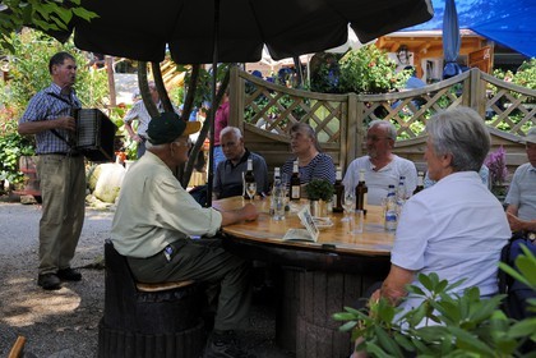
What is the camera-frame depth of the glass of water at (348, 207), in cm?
298.0
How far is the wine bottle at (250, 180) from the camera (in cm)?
374.2
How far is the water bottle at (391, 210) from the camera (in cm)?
280.4
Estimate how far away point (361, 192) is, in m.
3.29
